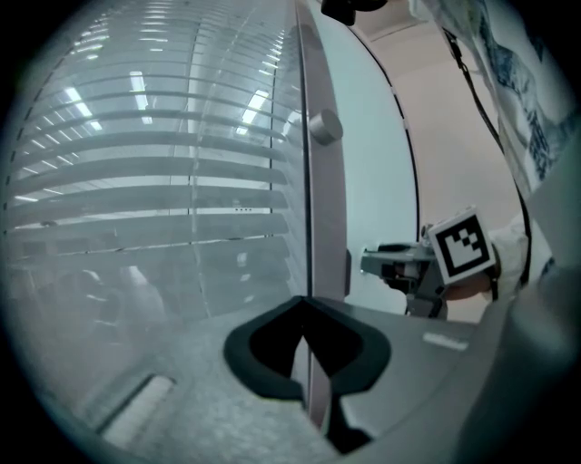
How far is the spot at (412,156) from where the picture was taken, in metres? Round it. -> 0.59
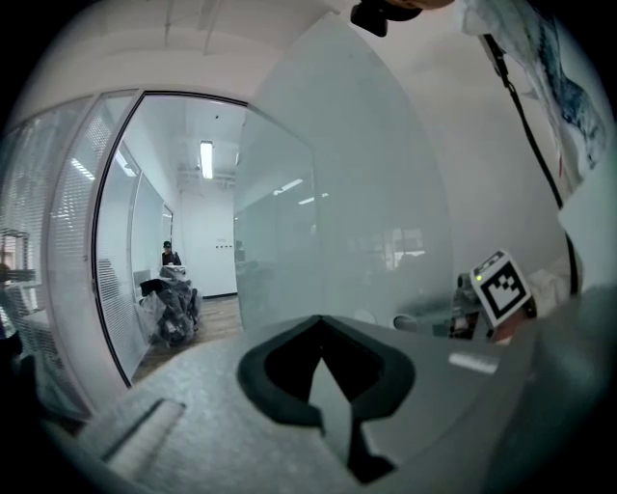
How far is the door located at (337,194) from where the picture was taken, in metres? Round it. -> 0.30
